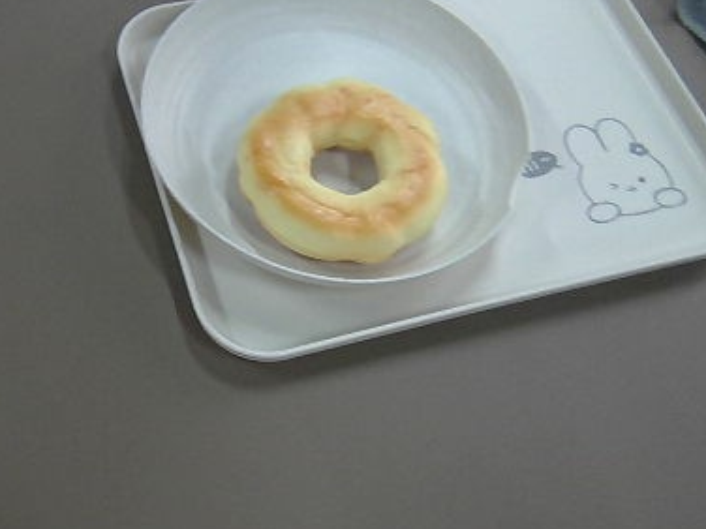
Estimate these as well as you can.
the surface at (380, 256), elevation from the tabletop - 0.8 inches.
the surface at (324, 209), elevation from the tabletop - 1.3 inches.
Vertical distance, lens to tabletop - 14.6 inches.
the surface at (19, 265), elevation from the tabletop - 0.0 inches.
